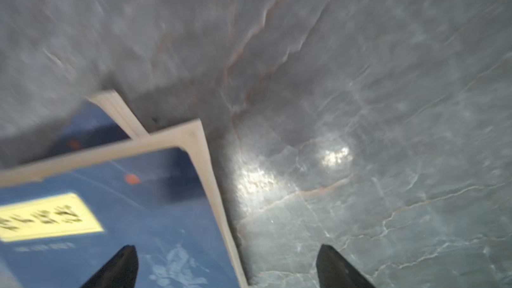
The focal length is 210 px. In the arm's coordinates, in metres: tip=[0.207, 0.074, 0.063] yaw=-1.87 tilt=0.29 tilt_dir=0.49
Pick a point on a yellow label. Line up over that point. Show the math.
Yellow label: pixel (59, 215)
Going straight down, the gripper lands at: (239, 196)
Error right in the picture ≈ -0.109 m
Error up in the picture ≈ -0.007 m
Picture right, in the arm's axes = (cos(yaw), sin(yaw)) = (cos(-1.87), sin(-1.87)) = (-0.295, -0.956)
Picture up, in the arm's axes = (-sin(yaw), cos(yaw)) = (0.956, -0.295)
Move = error right × picture right + error up × picture up = -0.109 × (-0.295, -0.956) + (-0.007) × (0.956, -0.295) = (0.025, 0.106) m
Goal = tip + move = (0.207, 0.074) + (0.025, 0.106) = (0.232, 0.180) m
Distance to move = √(0.025² + 0.106²) = 0.109 m
Lined up before the move (within 0.02 m)? 0.109 ≥ 0.02, so no
